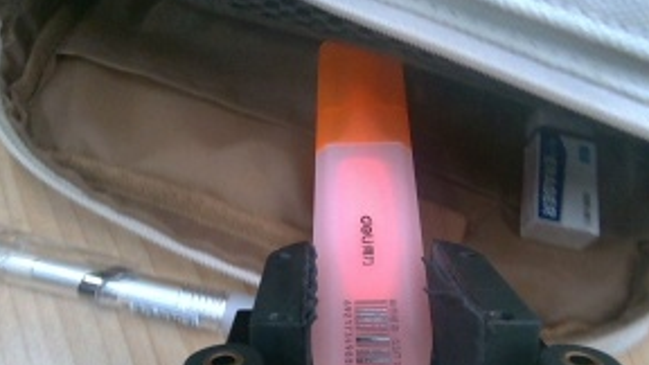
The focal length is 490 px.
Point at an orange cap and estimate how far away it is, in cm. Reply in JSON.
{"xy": [363, 91], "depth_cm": 10.6}
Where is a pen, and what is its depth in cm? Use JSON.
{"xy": [79, 280], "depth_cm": 14.4}
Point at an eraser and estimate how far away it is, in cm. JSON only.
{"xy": [559, 185], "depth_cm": 13.5}
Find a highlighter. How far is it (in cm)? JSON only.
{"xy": [363, 264], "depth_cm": 8.5}
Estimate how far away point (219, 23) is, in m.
0.162
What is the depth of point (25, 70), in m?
0.151
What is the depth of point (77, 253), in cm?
14.8
